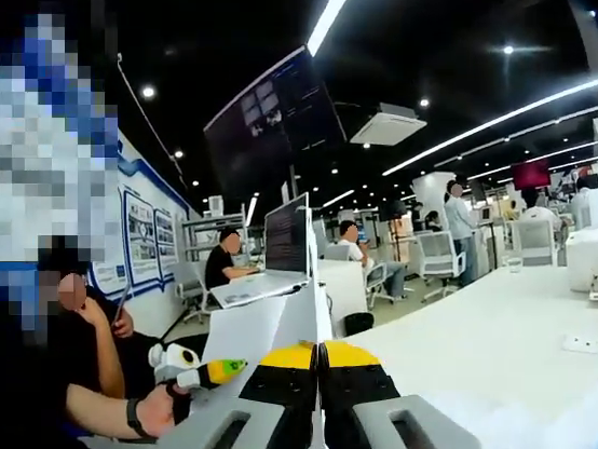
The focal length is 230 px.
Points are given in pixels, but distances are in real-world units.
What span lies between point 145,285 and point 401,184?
18.157 ft

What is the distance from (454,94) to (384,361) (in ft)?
11.55

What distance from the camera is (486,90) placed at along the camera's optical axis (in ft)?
6.49

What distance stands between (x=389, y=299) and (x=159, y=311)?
319.1 cm

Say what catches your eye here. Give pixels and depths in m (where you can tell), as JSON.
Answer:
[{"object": "upright papers", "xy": [255, 328]}, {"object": "white table", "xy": [479, 355], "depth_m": 0.249}]

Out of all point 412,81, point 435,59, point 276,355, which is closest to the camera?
point 276,355

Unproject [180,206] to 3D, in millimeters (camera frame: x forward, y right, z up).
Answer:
(4458, -2563, 415)

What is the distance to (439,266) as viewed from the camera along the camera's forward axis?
2218mm

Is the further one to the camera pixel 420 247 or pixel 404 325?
pixel 420 247

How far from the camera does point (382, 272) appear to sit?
2685 mm

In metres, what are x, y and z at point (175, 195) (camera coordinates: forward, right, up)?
(4.099, -2.499, 0.605)

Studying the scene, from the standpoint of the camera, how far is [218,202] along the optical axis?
4.33 metres

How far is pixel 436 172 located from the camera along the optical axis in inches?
207.11

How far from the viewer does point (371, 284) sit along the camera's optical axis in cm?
258.9

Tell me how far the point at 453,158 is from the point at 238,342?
5802 millimetres

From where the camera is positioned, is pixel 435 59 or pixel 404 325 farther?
pixel 435 59

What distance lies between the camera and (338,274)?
1859 mm

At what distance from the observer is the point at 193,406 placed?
0.661 feet
